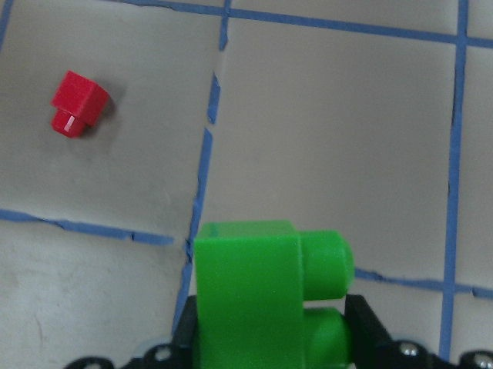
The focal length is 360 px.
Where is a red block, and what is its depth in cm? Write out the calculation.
Pixel: (79, 100)
Opposite edges: (62, 133), (90, 80)
Apparent span = √((90 − 62)² + (133 − 80)²) = 60 px
Physical span ≈ 5.6 cm
Distance = focal length × physical span / apparent span = 360 × 5.6 / 60 = 33.6 cm
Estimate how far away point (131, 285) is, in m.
0.336
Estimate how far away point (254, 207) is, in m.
0.342
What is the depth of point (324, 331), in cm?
13.6
